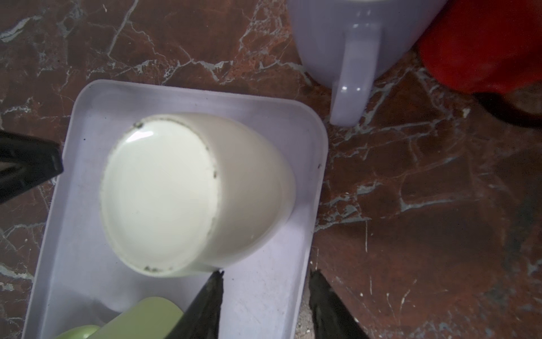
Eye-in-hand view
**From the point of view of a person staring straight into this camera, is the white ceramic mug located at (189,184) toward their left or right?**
right

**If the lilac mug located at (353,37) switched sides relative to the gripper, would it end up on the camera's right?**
no

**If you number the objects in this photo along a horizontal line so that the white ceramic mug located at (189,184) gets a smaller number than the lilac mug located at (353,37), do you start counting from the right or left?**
left

